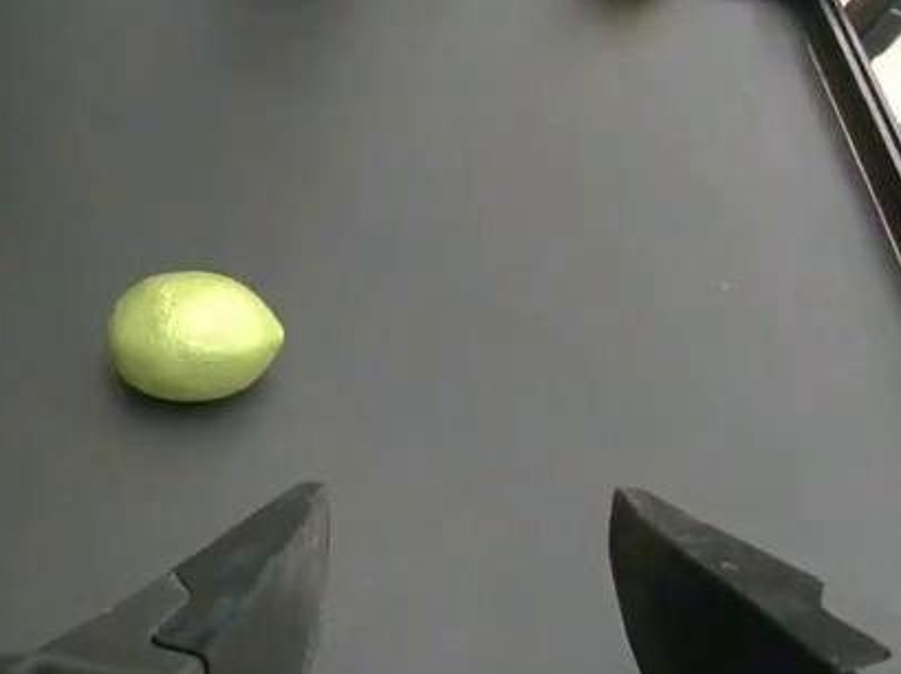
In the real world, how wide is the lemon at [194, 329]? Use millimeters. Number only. 60
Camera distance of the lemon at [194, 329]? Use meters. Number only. 0.245
